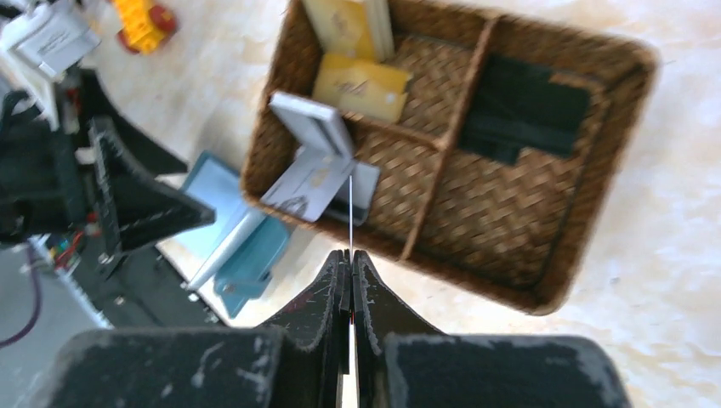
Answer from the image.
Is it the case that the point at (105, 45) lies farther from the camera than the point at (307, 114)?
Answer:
yes
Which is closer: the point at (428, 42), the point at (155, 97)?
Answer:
The nearer to the camera, of the point at (428, 42) and the point at (155, 97), is the point at (428, 42).
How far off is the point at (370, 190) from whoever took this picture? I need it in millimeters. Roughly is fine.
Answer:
The point at (370, 190) is at a depth of 353 mm.
